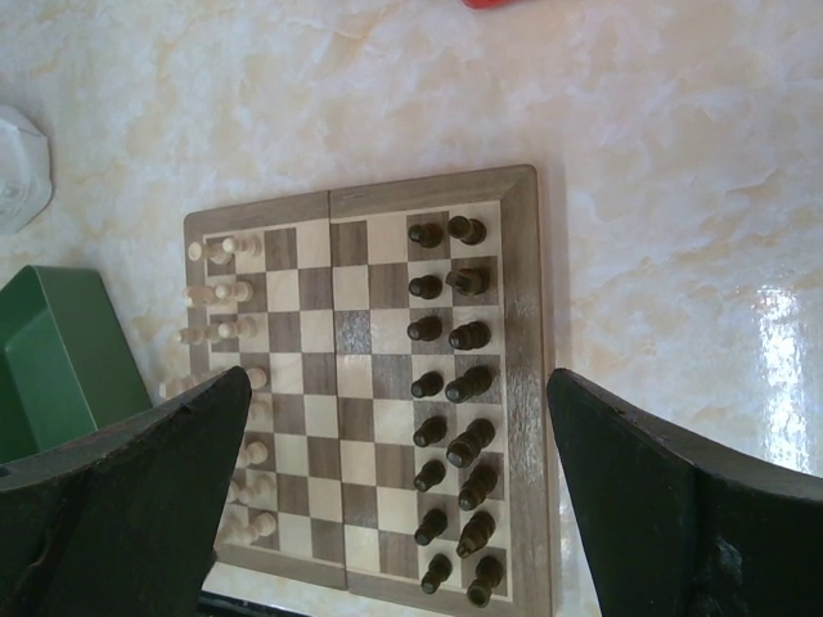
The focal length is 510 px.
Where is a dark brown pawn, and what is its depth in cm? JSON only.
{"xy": [435, 521], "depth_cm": 32.5}
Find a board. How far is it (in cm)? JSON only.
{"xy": [332, 307], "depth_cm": 35.8}
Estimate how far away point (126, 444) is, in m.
0.087
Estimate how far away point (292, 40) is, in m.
0.395
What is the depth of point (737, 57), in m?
0.278
